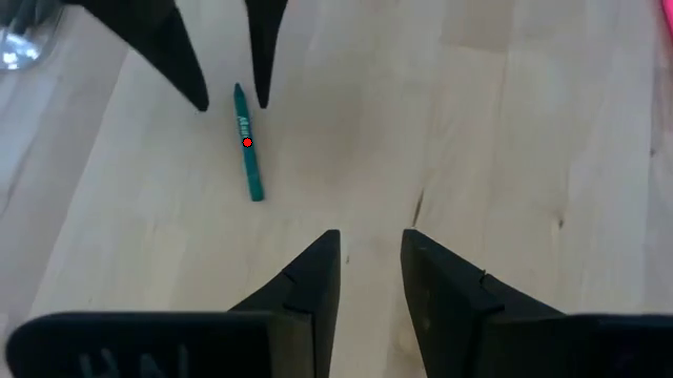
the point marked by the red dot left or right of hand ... Left
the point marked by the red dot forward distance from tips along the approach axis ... 139 millimetres
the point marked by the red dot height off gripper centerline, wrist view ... 7 millimetres up
